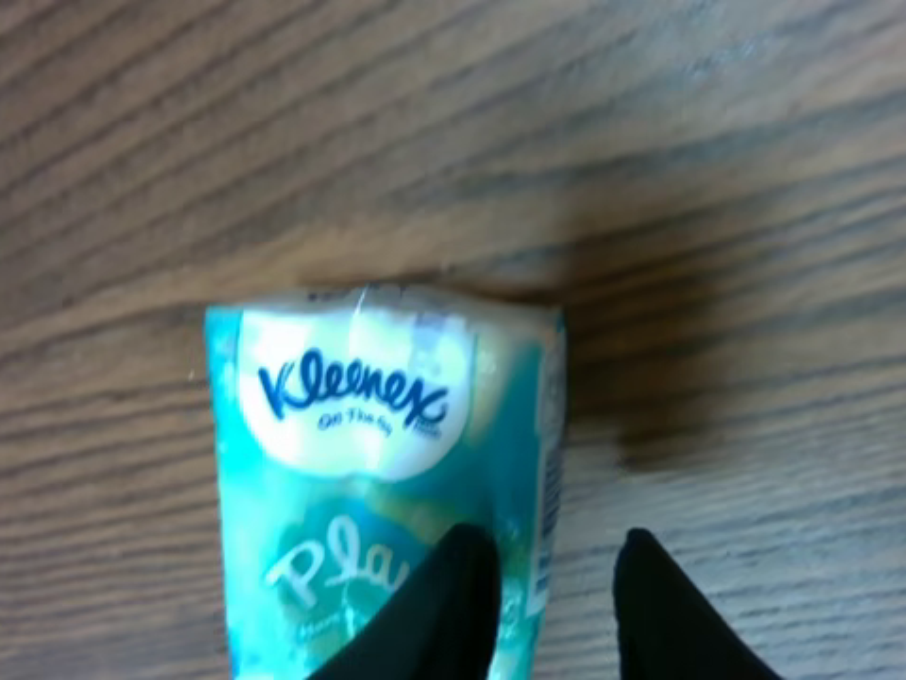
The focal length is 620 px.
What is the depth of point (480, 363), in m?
0.086
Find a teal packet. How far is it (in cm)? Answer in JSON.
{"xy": [387, 386], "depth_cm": 8.7}
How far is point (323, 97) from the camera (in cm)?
10.6
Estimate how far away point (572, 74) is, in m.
0.099
